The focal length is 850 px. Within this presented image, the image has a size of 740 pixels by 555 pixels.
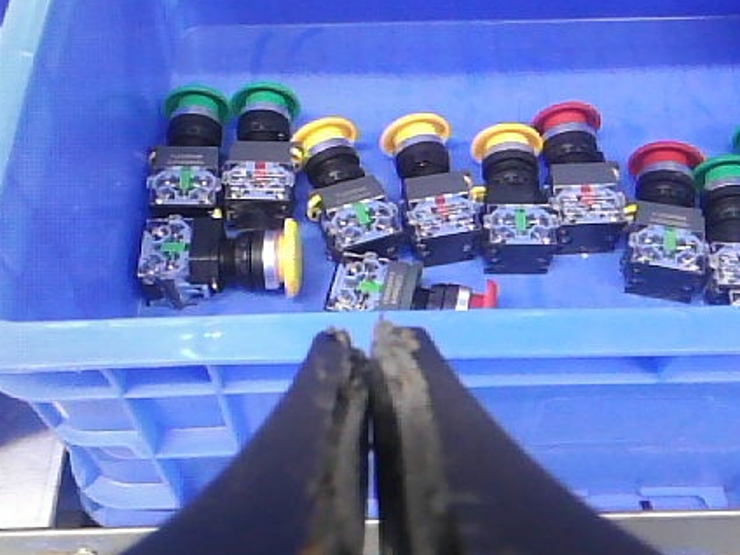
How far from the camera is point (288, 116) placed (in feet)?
1.50

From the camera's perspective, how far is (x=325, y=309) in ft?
1.31

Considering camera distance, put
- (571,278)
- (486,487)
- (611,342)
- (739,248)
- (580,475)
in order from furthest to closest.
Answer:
(571,278)
(739,248)
(580,475)
(611,342)
(486,487)

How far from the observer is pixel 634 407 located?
0.30m

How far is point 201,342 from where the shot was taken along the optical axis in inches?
9.37

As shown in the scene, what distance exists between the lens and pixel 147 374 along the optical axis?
0.829ft

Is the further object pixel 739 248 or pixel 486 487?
pixel 739 248

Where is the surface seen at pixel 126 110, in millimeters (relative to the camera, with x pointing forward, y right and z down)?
(407, -118, -80)

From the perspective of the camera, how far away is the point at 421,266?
40.5 centimetres

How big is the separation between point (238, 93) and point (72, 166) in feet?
0.47

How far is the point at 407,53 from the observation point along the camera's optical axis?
1.708 ft

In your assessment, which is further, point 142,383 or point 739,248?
point 739,248

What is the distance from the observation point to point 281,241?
40.6 cm

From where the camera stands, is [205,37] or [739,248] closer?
[739,248]

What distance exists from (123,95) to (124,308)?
0.330 ft

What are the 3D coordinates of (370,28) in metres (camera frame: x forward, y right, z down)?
(0.531, 0.001, -0.158)

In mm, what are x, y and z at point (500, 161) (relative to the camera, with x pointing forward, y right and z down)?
(444, 68, -61)

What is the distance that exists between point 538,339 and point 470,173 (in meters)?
0.21

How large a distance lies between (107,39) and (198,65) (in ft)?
0.45

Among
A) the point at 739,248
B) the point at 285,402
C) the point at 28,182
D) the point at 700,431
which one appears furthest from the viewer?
the point at 739,248

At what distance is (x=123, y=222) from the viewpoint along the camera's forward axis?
0.40m

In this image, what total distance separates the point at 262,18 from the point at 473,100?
0.14 metres

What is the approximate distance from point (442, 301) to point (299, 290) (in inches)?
2.97
